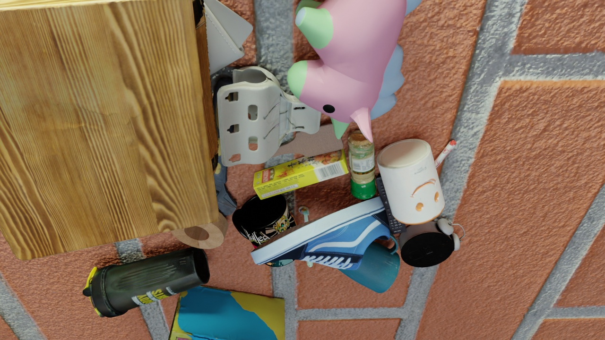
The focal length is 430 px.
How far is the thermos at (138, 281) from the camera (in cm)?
79.6
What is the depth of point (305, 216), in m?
0.782
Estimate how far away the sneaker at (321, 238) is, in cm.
66.4
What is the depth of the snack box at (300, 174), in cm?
67.4
